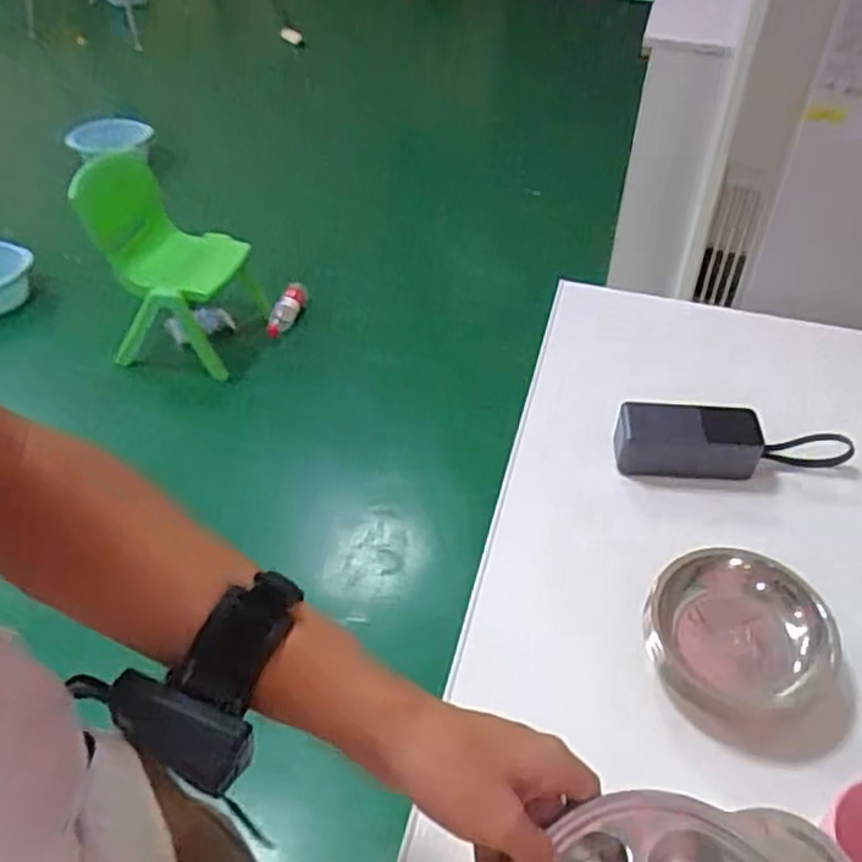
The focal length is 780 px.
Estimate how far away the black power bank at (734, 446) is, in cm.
74.2
